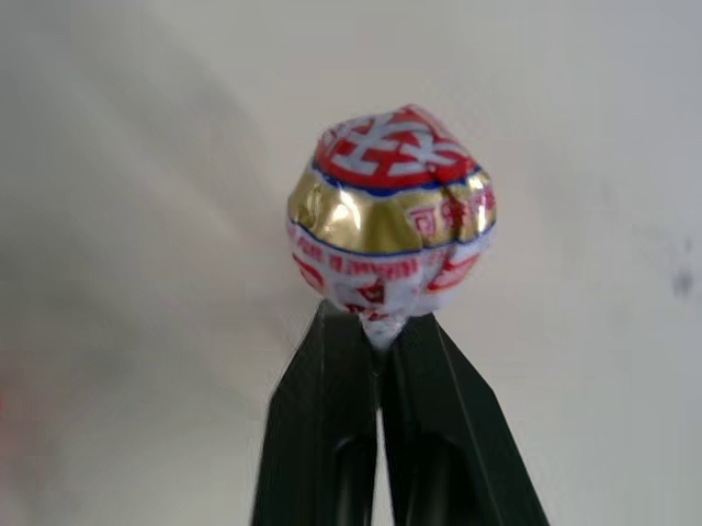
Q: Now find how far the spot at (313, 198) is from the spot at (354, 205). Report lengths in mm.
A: roughly 7 mm
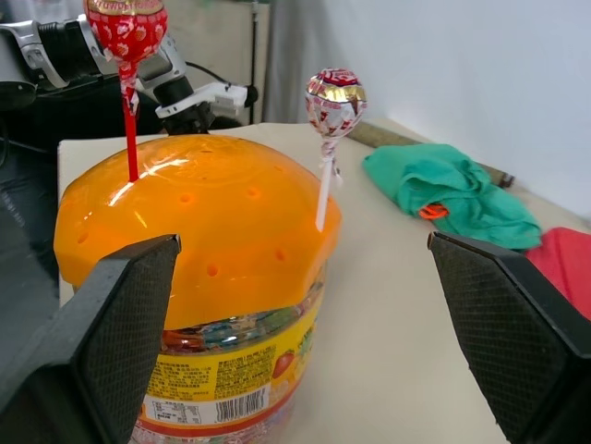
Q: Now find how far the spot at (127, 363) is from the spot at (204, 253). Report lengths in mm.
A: roughly 76 mm
